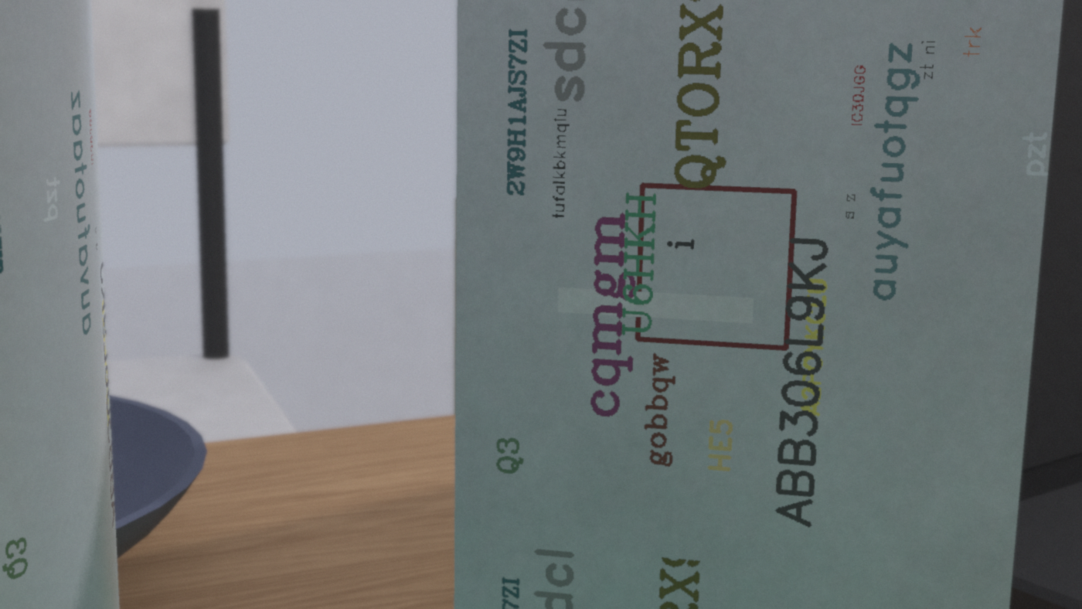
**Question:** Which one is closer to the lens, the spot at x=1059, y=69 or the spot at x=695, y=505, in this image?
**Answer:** The spot at x=695, y=505.

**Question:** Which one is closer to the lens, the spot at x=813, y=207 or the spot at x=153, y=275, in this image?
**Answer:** The spot at x=813, y=207.

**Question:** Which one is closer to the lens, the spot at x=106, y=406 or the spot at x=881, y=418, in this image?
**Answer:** The spot at x=106, y=406.

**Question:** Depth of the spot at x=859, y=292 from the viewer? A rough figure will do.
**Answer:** 23 cm.

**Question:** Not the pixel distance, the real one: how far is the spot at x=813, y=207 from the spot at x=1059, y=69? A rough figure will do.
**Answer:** 20 cm.

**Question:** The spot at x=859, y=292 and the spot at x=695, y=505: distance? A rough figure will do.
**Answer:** 5 cm.

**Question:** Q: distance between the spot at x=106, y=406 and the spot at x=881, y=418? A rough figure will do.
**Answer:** 12 cm.

